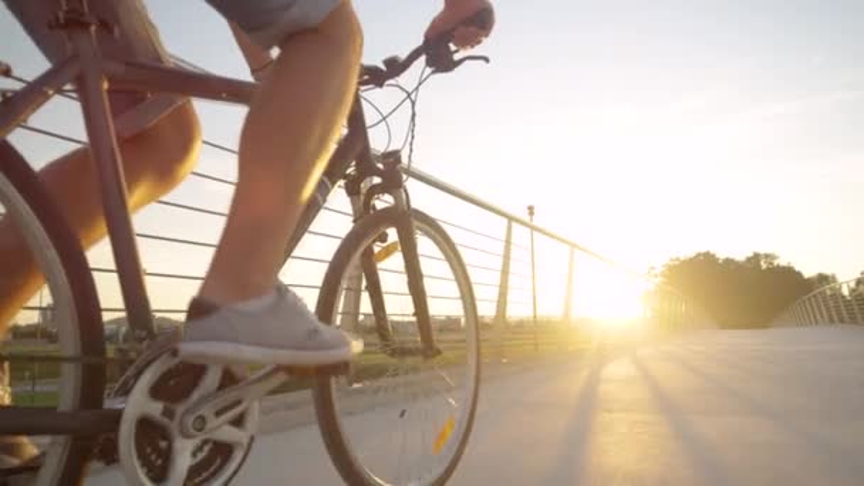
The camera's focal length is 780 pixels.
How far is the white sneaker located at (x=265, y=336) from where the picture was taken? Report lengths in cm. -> About 112.6 centimetres.
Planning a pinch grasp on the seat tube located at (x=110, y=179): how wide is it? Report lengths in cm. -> About 3.6 centimetres.
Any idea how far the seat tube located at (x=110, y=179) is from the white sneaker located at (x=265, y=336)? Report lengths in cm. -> About 35.2 centimetres.
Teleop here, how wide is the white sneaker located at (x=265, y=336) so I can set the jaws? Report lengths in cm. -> About 11.8 centimetres.
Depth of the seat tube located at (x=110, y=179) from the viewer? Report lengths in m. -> About 1.197 metres.
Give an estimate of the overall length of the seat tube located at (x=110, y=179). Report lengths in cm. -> About 48.9 centimetres.
